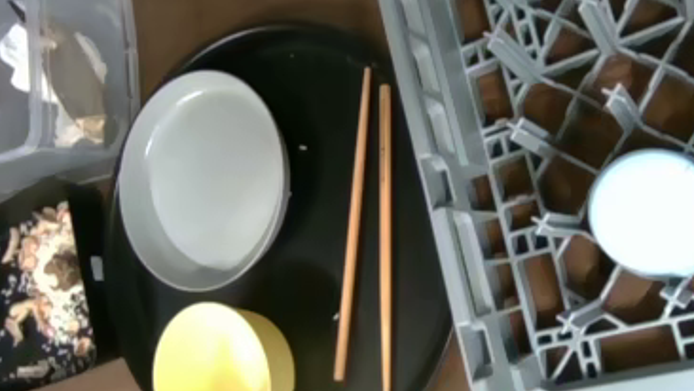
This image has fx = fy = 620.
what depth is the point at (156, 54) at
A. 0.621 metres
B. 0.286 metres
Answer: A.
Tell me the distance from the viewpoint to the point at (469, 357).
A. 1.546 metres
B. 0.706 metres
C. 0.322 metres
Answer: C.
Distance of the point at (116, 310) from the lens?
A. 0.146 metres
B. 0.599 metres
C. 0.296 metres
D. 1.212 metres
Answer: B.
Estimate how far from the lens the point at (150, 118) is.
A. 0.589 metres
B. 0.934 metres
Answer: A.
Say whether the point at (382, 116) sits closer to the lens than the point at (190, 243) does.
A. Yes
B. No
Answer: A.
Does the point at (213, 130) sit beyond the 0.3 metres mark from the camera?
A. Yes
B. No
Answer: A.
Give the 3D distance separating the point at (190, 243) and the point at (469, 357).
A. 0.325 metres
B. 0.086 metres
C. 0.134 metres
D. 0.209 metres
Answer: A.
